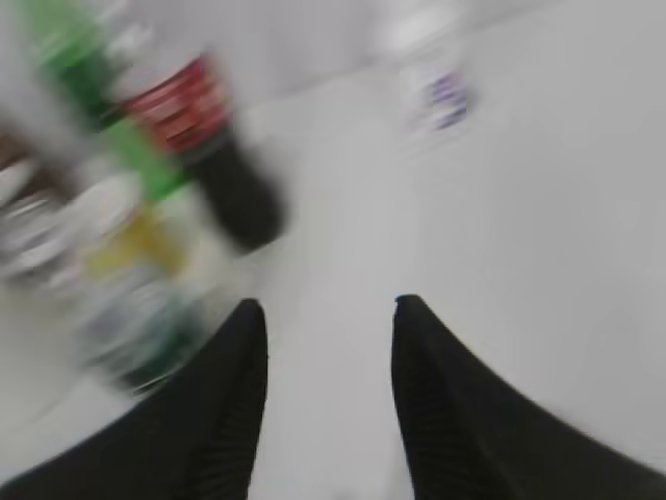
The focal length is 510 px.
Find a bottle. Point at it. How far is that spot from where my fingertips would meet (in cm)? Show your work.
Where the fingertips would meet: at (330, 338), depth ≈ 12.1 cm
Bottle: at (170, 88), depth ≈ 29.6 cm
Forward = object depth - fingertip depth = 29.6 - 12.1 = 17.5 cm
Right of the fingertips ≈ -9.4 cm
Down from the fingertips ≈ -10.8 cm
Straight-line distance = sqrt(forward^2 + right^2 + down^2) = sqrt(17.5^2 + (-9.4)^2 + (-10.8)^2) = 22.6 cm
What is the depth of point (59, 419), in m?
0.357
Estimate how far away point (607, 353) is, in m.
0.232
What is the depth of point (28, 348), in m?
0.409
